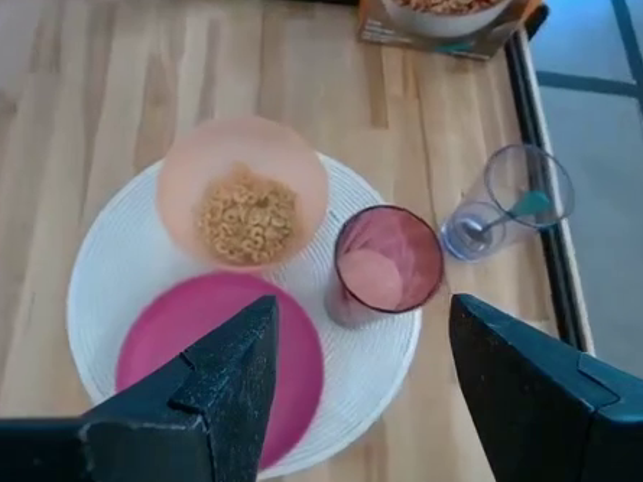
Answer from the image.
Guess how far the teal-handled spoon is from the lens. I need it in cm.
It's roughly 45.4 centimeters from the lens.
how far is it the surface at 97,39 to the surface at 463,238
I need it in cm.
Around 51.7 centimeters, point to point.
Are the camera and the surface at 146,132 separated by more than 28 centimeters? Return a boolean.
true
